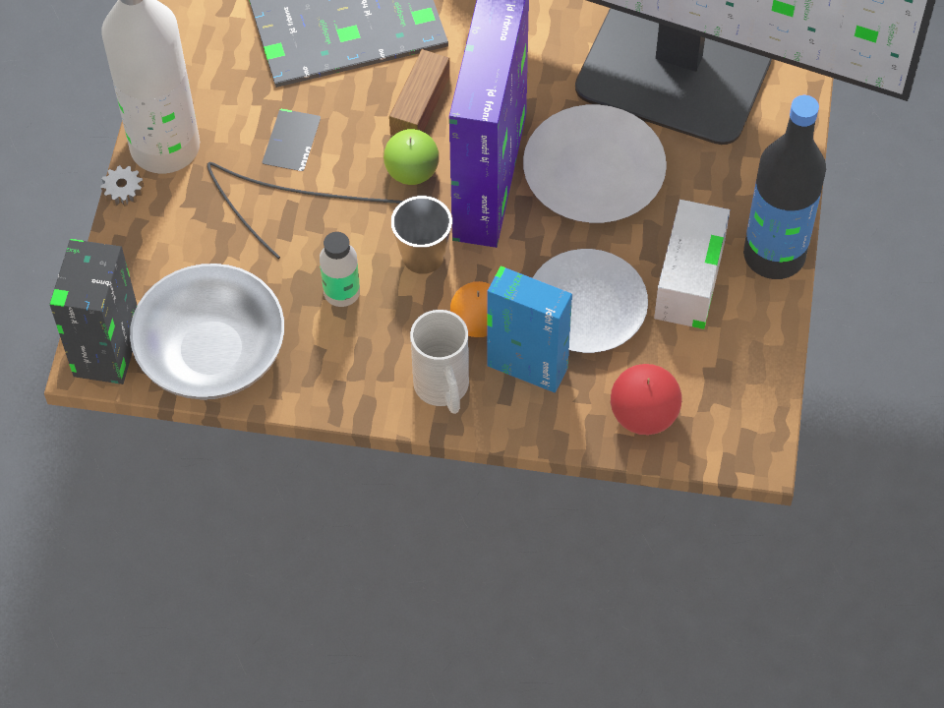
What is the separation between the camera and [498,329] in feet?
8.412

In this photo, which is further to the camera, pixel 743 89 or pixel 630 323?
pixel 743 89

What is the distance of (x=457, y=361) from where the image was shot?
100.25 inches

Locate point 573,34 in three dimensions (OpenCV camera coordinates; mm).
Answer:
(131, -410, 2891)

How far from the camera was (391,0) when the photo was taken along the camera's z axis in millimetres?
2908

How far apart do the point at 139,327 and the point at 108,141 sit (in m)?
1.301

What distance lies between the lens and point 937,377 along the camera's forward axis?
11.917 feet

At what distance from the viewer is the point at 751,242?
2674 millimetres

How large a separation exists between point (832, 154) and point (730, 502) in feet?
2.276

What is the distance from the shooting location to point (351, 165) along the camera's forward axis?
9.162ft

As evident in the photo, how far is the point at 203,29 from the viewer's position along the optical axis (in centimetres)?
289.9

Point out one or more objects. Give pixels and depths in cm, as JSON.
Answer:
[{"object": "mug", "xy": [440, 358], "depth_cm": 252.8}]

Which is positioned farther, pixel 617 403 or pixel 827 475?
pixel 827 475

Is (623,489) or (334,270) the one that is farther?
(623,489)

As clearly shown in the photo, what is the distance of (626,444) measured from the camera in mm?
2597

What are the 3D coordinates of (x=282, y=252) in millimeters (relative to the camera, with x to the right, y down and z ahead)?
(-230, -124, 2730)

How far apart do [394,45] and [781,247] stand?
0.582m

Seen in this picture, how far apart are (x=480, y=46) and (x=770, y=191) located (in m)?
0.369
